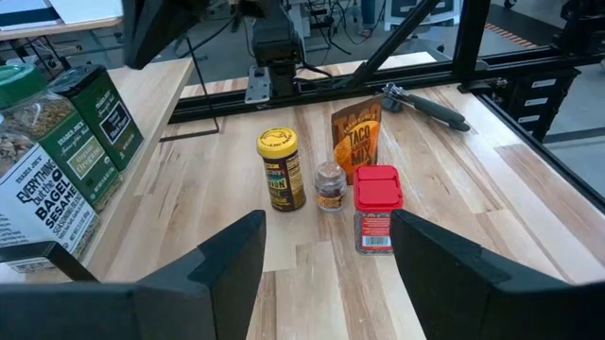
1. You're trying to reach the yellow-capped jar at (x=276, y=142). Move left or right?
left
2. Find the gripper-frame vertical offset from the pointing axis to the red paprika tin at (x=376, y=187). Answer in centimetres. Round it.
down by 7 centimeters
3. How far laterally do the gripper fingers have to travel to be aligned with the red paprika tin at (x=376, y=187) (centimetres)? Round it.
right by 6 centimeters
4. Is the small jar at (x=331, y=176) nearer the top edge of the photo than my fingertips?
yes
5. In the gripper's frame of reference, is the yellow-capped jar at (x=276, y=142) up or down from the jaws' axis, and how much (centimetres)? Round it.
down by 3 centimeters
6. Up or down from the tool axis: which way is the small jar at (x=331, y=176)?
down
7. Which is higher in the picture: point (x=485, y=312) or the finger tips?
the finger tips
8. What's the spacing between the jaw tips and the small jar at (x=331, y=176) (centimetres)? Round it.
27 centimeters
